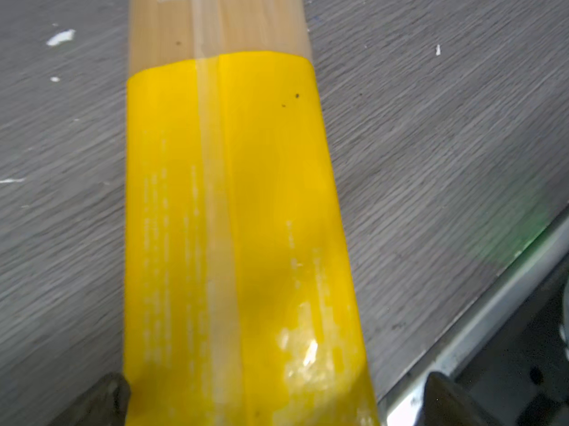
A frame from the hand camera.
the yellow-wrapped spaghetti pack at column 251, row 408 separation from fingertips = 7mm
